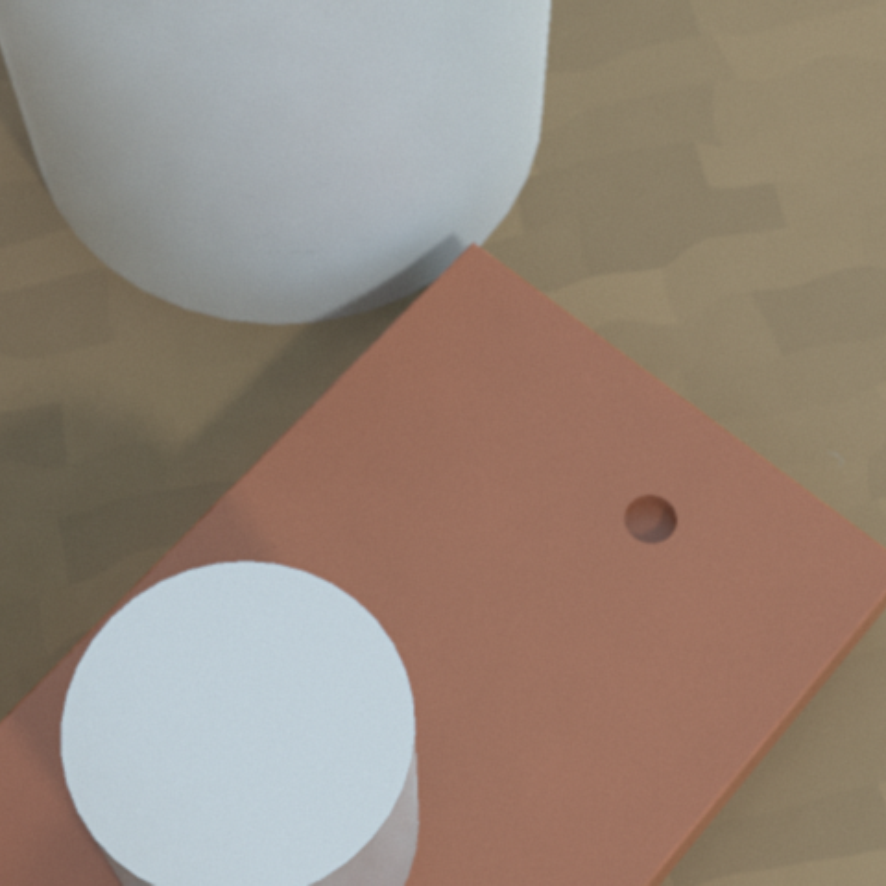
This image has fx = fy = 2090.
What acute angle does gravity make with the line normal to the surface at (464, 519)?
0°
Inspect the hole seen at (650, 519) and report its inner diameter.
0.3 inches
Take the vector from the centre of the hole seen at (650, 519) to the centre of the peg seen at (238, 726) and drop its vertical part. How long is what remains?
2.6 inches
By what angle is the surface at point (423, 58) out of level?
90°
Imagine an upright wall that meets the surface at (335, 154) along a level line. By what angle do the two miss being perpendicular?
90°
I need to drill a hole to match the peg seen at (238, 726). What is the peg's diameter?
1.5 inches
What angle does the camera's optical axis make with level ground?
65°
